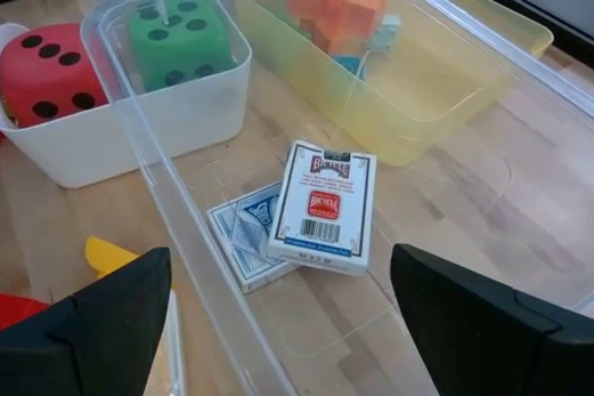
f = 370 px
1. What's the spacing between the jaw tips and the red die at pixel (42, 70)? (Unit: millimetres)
266 millimetres
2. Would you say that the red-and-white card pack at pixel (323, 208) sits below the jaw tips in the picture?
no
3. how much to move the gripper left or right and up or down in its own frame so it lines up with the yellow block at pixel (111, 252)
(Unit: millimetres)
109 millimetres left / 63 millimetres down
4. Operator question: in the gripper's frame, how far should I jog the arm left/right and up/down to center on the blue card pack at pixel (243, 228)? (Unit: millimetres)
20 millimetres left / 57 millimetres down
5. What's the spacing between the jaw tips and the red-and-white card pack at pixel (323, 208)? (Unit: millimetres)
154 millimetres
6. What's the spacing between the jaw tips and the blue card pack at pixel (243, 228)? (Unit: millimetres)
166 millimetres
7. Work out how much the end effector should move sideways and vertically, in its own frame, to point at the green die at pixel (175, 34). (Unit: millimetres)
76 millimetres left / 79 millimetres up
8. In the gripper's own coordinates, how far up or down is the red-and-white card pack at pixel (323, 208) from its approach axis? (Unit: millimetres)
37 millimetres down
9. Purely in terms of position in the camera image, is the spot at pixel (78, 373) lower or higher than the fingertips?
lower
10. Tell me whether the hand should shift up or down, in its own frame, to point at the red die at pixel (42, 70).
up
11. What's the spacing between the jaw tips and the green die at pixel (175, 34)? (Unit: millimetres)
255 millimetres
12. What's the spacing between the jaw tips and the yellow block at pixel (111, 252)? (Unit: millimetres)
180 millimetres
